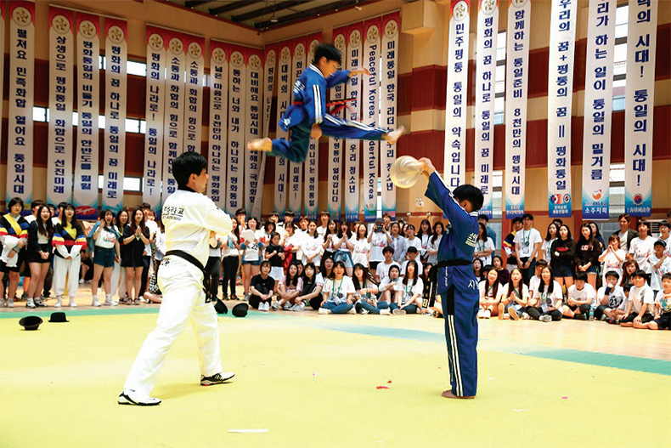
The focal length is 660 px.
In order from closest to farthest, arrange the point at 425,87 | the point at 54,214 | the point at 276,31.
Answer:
1. the point at 54,214
2. the point at 425,87
3. the point at 276,31

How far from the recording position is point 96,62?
19.8m

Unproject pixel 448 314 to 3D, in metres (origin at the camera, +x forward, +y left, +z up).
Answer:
(5.28, -0.90, -0.72)

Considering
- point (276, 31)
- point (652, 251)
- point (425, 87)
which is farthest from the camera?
point (276, 31)

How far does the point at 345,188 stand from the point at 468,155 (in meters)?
4.10

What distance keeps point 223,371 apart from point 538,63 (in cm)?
1350

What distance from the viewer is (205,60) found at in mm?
22062

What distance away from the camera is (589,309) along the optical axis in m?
12.0

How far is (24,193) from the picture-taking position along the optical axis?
18.7 m

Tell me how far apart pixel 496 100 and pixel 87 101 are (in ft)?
38.7

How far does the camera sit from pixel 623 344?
869 cm

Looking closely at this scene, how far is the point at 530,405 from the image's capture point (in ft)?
15.9

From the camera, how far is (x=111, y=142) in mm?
20062

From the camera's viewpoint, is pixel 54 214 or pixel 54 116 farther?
pixel 54 116

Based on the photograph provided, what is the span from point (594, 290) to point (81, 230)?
31.7 feet

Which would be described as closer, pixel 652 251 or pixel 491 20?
pixel 652 251

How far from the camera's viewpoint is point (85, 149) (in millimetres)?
19578

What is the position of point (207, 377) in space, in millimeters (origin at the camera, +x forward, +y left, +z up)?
(5469, 1053, -1259)

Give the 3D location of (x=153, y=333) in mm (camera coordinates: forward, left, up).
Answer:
(4844, 1329, -799)

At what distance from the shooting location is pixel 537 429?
414 cm

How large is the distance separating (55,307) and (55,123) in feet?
28.4

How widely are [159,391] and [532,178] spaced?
518 inches
